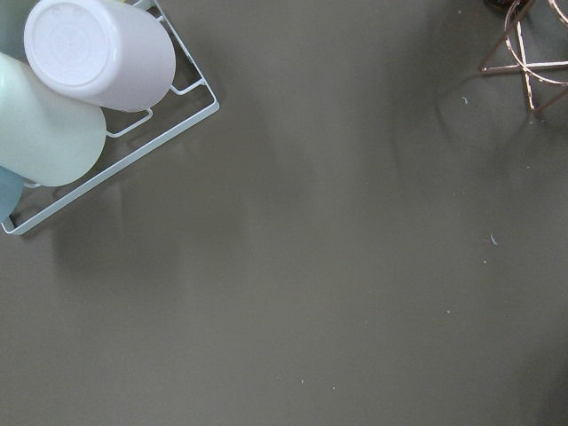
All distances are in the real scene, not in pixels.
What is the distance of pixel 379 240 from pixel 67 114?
0.260m

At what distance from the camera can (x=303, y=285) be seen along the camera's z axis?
0.364 m

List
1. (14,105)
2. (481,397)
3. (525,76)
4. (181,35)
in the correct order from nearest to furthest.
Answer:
(14,105), (481,397), (525,76), (181,35)

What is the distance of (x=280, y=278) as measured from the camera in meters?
0.366

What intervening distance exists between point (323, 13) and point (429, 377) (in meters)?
0.343

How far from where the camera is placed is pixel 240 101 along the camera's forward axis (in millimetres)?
390

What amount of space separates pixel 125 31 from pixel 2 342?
0.309 m

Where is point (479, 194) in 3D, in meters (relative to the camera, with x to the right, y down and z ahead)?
(0.172, -0.018, 0.363)

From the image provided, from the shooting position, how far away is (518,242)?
0.355 m

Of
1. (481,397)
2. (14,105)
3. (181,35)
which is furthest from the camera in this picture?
(181,35)

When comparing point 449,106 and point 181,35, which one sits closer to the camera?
point 449,106

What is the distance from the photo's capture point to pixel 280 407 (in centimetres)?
35.2

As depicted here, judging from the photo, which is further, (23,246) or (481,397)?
(23,246)

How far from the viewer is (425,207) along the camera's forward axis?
14.37 inches

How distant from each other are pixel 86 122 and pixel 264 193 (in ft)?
0.514

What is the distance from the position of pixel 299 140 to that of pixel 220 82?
0.314ft

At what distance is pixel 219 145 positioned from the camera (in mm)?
386

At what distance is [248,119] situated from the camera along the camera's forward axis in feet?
1.269

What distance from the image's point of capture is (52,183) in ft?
0.979

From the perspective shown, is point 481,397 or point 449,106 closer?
point 481,397

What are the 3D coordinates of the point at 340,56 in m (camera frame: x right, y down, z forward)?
(0.053, -0.150, 0.388)

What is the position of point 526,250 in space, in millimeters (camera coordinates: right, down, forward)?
(208, 30, 354)

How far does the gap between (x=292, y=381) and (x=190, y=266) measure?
0.134m
